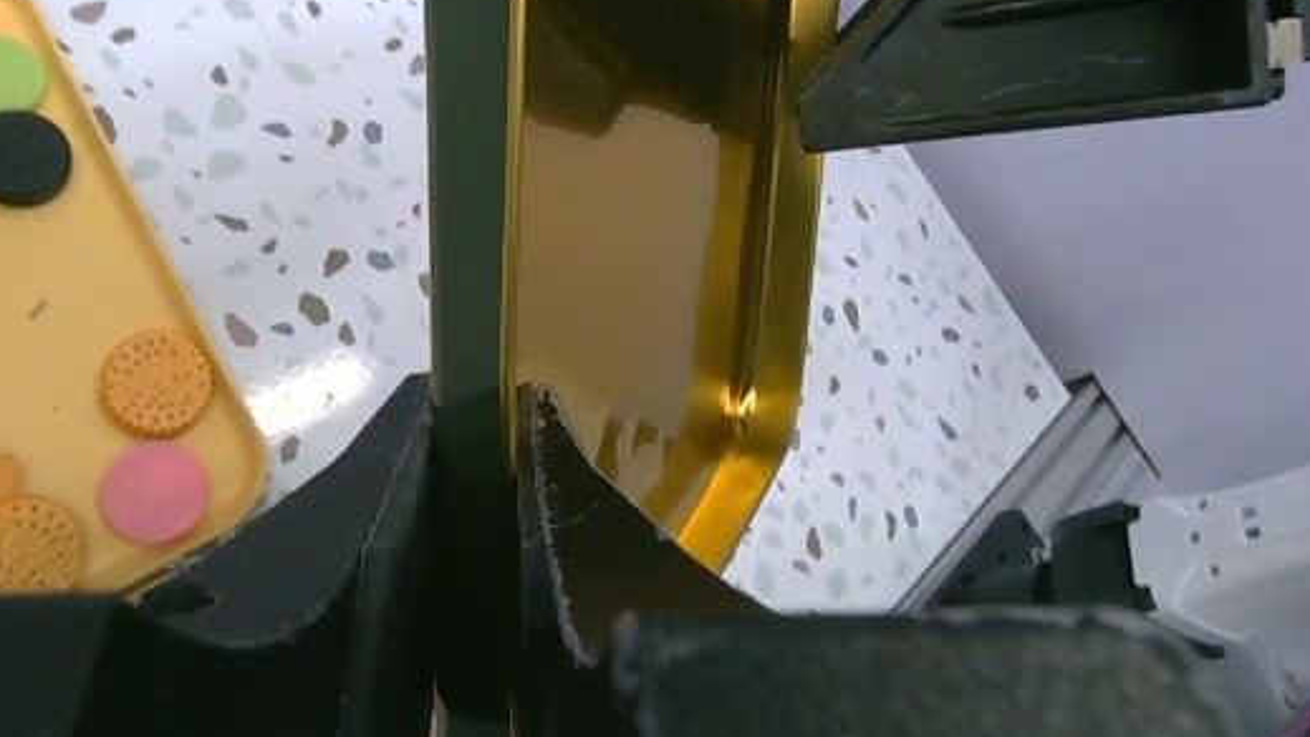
**What's the actual width across the pink cookie seen at (x=155, y=483)? In metres, please. A rough figure will do.**
0.04 m

**Estimate how far the pink cookie seen at (x=155, y=483) lies from the black cookie seen at (x=16, y=155) in the physical scene. In metres, please. A rough figure will do.**
0.16 m

**The pink cookie seen at (x=155, y=483) is how far from the camera? In metres, please. A rough figure will do.**
0.42 m

